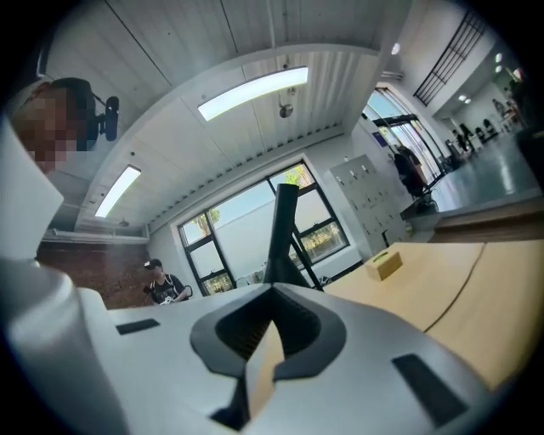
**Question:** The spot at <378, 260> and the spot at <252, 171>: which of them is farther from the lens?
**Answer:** The spot at <252, 171>

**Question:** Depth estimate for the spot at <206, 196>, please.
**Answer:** Approximately 2.46m

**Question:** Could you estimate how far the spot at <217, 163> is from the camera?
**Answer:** Approximately 2.04m

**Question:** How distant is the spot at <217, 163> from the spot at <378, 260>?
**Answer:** Approximately 2.47m

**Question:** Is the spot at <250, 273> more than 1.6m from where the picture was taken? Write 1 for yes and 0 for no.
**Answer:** 1

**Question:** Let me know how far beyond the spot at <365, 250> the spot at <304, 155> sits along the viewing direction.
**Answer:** Approximately 0.60m

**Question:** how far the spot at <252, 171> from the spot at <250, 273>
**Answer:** Approximately 2.09m

